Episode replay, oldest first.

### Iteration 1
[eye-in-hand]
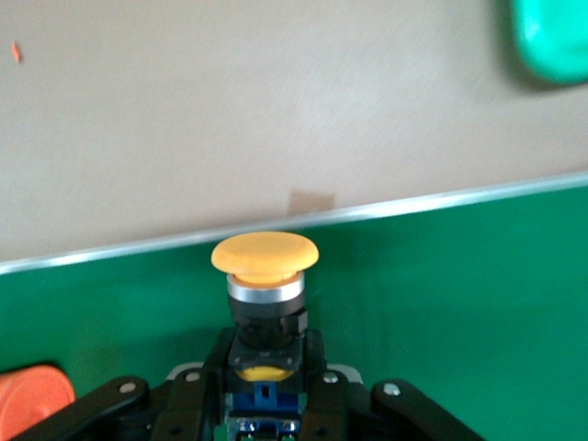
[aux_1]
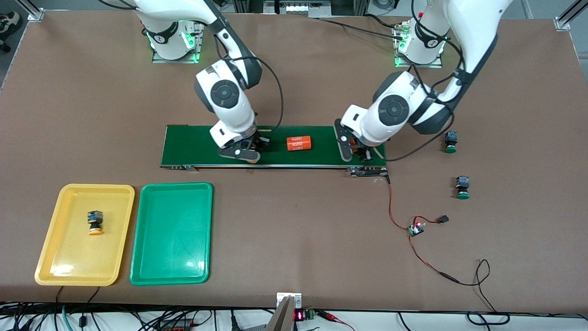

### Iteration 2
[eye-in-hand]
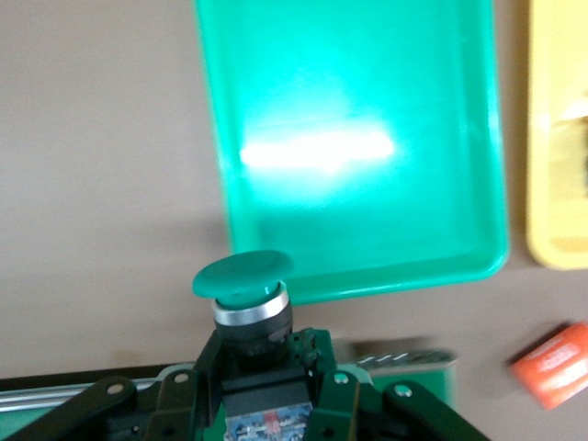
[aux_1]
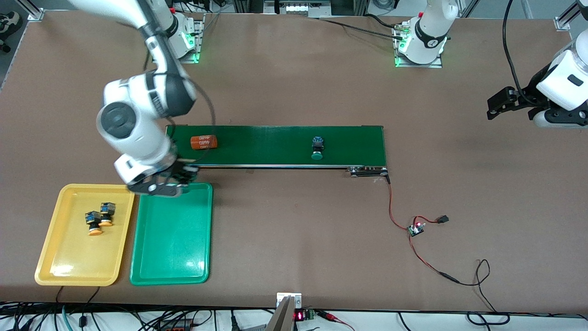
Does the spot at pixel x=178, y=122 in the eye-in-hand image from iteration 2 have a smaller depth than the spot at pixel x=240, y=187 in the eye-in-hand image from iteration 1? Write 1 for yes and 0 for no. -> 0
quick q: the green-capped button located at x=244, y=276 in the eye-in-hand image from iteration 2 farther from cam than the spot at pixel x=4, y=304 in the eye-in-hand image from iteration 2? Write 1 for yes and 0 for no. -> 0
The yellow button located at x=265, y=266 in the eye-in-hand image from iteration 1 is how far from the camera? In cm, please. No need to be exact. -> 12 cm
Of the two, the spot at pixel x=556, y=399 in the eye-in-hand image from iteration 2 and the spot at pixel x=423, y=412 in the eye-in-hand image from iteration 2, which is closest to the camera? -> the spot at pixel x=423, y=412 in the eye-in-hand image from iteration 2
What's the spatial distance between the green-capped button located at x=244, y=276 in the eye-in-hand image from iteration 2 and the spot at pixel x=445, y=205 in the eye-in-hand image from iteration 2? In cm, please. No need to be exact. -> 27 cm
